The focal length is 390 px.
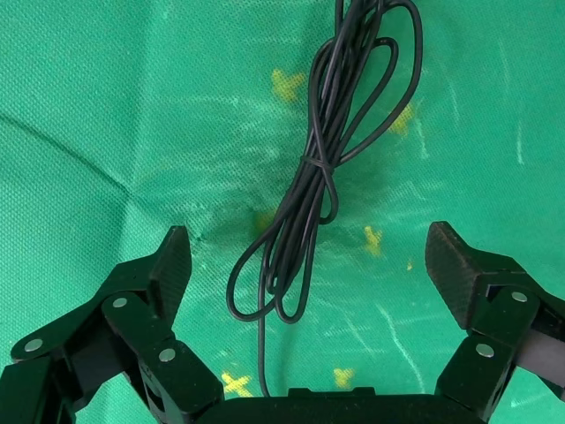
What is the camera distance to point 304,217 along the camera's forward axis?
0.544 feet

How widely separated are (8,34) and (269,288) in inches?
5.56

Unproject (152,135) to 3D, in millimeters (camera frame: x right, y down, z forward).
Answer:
(-53, -31, 158)

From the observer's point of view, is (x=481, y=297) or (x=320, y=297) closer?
(x=481, y=297)

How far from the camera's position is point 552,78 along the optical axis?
0.190 meters

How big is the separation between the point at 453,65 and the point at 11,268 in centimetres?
21.3

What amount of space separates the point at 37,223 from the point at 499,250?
225mm

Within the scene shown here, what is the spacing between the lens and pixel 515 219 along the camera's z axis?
0.674ft

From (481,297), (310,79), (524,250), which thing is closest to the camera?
(481,297)

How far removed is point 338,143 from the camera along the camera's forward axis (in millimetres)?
163

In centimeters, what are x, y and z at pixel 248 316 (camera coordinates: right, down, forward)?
(-1.5, 4.6, 17.0)

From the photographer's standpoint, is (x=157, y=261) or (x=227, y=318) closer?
(x=157, y=261)

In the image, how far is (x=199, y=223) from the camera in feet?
0.560

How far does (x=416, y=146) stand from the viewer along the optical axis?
18.3cm

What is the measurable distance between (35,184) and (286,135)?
0.104 m

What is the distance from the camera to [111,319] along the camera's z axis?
93 mm

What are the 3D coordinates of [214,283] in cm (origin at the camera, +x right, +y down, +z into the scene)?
(-3.1, 3.3, 17.9)

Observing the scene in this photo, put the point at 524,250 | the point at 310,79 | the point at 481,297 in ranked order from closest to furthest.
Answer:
1. the point at 481,297
2. the point at 310,79
3. the point at 524,250

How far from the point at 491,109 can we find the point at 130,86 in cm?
16.5

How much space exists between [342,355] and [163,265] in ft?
0.409

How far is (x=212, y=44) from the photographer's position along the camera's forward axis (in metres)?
0.154

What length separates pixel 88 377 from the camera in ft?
0.313
